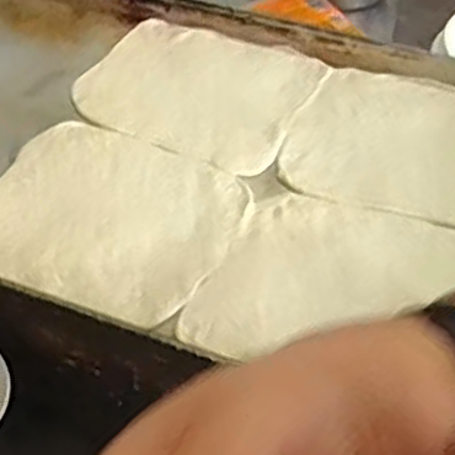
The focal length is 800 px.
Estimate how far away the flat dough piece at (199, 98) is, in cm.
75.1
